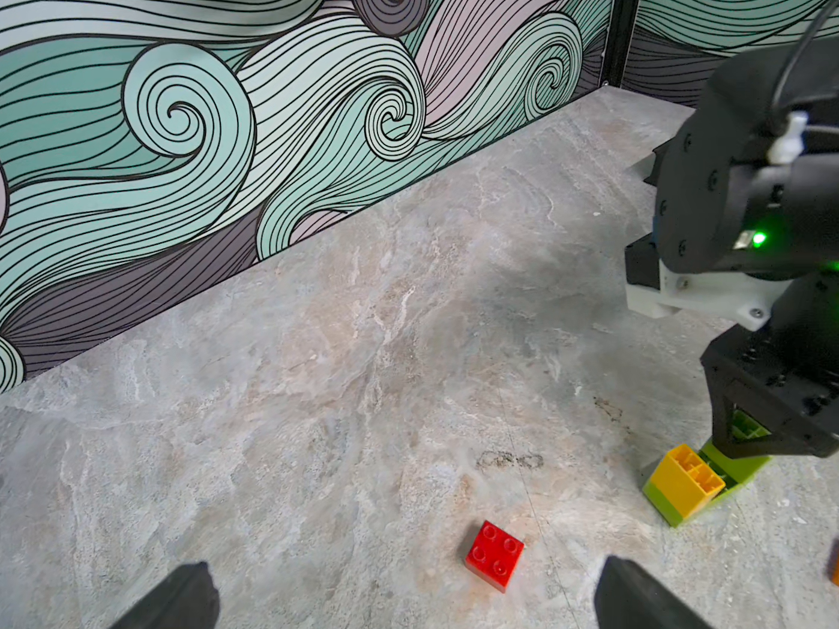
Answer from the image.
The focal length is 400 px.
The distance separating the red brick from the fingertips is 22.5 centimetres.
